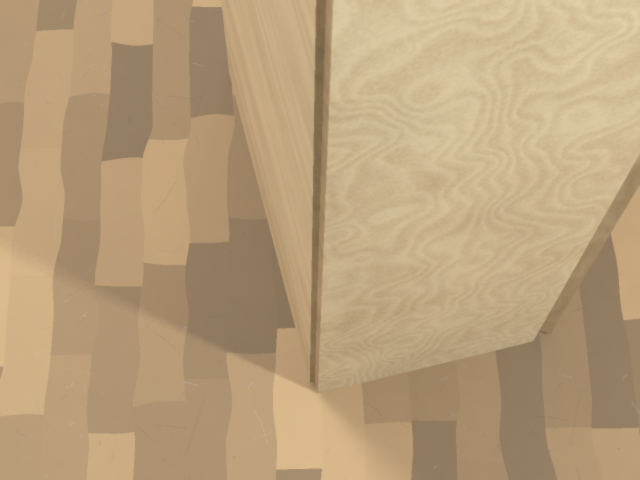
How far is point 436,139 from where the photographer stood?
468 millimetres

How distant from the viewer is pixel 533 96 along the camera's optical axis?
45.5cm

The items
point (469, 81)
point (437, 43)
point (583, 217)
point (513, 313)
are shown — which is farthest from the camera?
point (513, 313)

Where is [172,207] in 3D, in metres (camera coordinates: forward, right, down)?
(0.822, -0.108, -0.024)

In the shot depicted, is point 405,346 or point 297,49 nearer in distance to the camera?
point 297,49

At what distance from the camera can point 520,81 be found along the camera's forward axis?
44.1 centimetres

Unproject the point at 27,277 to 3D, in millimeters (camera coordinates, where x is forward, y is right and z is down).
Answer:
(797, -208, 27)

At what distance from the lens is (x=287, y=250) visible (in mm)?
706

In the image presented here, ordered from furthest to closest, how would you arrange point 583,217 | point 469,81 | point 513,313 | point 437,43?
1. point 513,313
2. point 583,217
3. point 469,81
4. point 437,43

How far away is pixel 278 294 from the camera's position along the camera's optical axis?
2.607 ft

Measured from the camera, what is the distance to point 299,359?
77.5cm

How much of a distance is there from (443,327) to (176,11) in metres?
0.36

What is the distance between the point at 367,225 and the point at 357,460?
266 mm

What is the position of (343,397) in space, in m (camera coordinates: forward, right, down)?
(0.764, 0.016, 0.107)

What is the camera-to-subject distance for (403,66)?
40.8 centimetres

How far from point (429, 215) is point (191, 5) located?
0.43 metres

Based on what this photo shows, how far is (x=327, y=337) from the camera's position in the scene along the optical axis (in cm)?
66.3

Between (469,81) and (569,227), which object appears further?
(569,227)

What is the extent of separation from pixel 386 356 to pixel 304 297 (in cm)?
9.3

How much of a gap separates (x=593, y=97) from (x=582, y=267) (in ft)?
0.74

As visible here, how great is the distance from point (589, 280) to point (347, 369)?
196 mm

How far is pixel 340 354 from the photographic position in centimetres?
69.9

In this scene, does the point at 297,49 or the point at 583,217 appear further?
the point at 583,217
